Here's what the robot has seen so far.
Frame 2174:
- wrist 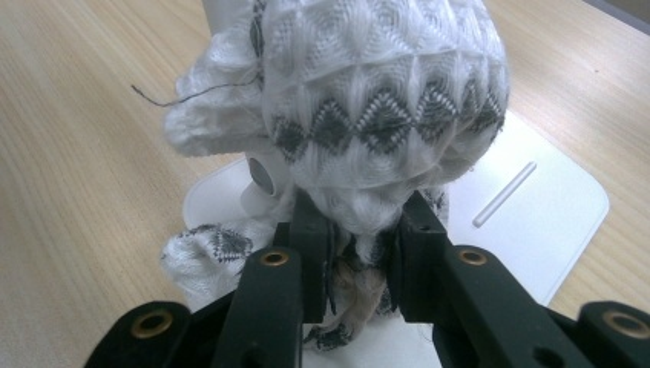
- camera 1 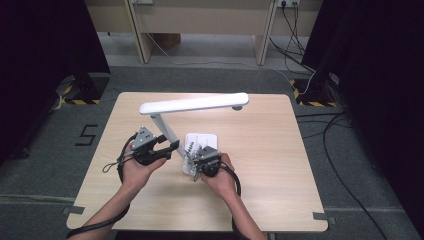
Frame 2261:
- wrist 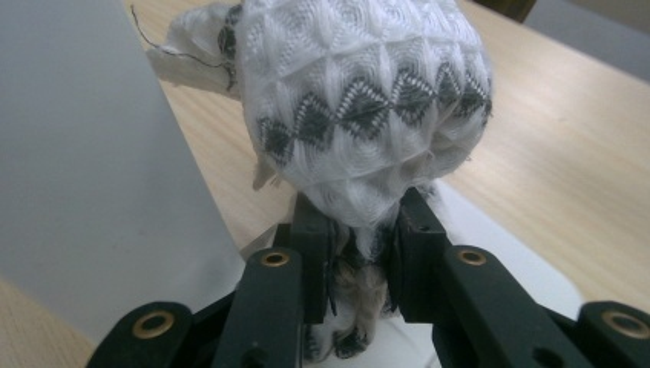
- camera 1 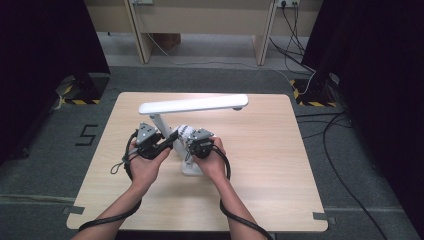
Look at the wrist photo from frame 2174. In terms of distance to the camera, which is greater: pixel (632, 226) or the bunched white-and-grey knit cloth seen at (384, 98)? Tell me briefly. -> Probably pixel (632, 226).
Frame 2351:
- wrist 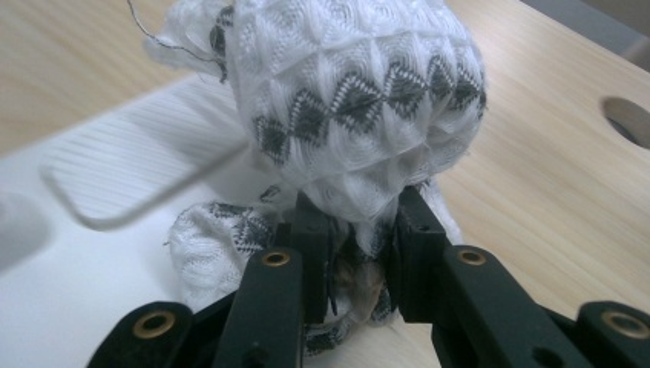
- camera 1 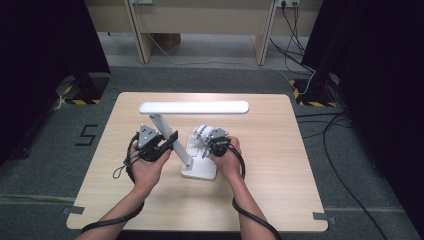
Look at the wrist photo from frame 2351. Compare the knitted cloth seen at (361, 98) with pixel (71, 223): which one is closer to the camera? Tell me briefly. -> The knitted cloth seen at (361, 98) sits closer.
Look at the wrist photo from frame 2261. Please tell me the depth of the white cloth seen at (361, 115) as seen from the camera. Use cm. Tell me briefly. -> About 6.5 cm from the camera.
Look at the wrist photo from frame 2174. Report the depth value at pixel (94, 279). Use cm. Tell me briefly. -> Roughly 11.9 cm from the viewpoint.
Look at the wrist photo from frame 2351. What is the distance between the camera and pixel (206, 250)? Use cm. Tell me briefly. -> 8.3 cm or so.
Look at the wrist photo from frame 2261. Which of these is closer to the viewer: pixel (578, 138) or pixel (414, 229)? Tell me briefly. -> Closer: pixel (414, 229)
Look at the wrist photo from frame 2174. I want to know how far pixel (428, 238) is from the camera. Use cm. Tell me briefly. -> It's about 7.3 cm away.
